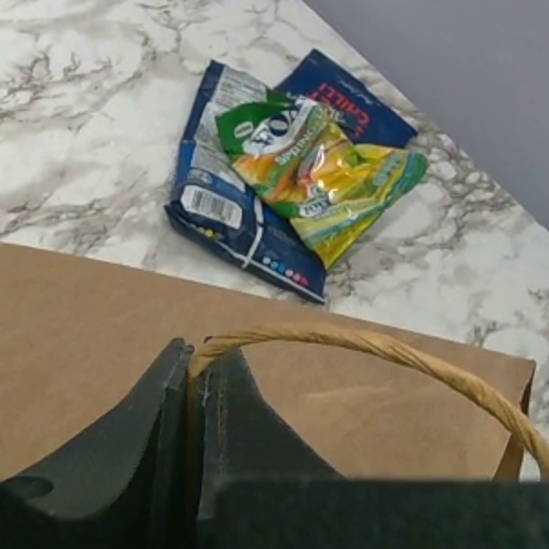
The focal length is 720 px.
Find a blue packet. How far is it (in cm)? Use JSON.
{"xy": [319, 79], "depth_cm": 68.0}
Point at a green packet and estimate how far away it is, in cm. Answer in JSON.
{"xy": [326, 182], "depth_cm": 56.7}
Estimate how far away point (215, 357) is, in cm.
13.0
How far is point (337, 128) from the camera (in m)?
0.597
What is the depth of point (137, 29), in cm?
66.7
